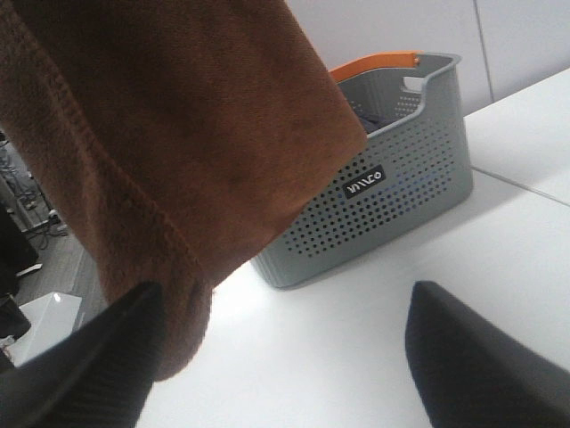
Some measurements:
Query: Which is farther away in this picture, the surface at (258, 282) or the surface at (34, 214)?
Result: That's the surface at (34, 214).
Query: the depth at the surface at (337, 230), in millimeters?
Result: Close to 547 millimeters.
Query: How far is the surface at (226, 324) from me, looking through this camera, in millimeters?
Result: I'd estimate 561 millimeters.
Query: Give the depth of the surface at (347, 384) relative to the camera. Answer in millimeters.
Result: Its depth is about 422 millimeters.
